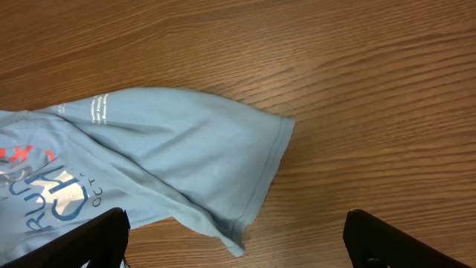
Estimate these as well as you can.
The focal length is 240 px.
What's the distance from the claw tips to the fabric at 164,152? A rough figure will do.
=> 251 mm
